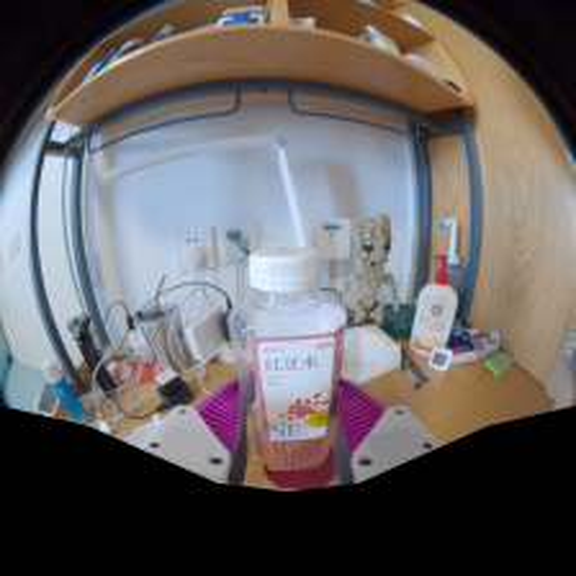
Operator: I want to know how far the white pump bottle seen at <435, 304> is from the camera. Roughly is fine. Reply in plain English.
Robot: Depth: 32 cm.
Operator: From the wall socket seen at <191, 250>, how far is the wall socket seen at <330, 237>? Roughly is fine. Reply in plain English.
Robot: They're about 27 cm apart.
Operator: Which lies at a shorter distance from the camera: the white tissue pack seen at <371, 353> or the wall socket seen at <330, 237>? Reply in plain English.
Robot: It's the white tissue pack.
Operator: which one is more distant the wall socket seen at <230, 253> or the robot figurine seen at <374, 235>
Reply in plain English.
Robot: The wall socket, by depth.
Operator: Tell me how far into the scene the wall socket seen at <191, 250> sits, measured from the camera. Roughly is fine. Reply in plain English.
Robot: Roughly 41 cm.
